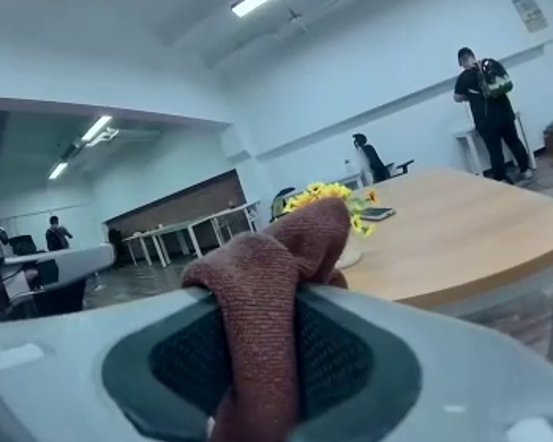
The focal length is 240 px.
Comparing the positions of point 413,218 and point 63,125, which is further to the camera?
point 63,125

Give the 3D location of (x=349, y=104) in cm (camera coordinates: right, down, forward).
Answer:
(107.9, -162.3, 305.1)

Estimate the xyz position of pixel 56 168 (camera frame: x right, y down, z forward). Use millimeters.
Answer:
(-4902, -894, 4057)

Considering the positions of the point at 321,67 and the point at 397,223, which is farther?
the point at 321,67

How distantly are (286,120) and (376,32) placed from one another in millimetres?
1897

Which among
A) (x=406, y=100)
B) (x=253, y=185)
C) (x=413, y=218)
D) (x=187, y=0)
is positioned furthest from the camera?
(x=253, y=185)

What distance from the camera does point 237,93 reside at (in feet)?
11.643

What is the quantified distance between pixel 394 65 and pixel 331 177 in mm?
1890

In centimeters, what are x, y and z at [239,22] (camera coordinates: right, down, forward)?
(-51.9, -271.6, 253.9)

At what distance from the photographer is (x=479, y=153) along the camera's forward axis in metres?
2.550

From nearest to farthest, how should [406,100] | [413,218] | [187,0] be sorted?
[413,218] < [187,0] < [406,100]

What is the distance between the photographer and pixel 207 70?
318.4cm

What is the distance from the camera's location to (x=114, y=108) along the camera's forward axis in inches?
74.63

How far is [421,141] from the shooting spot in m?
2.892

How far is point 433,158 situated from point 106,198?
742.7 cm

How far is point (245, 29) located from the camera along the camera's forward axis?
2.713 meters

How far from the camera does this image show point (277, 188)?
3.954m

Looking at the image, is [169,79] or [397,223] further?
[169,79]

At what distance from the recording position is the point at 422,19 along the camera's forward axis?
2201mm

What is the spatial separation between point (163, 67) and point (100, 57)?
89.1 centimetres

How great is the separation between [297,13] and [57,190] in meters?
6.471

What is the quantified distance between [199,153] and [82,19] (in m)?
2.942

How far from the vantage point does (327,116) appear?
3.221 m
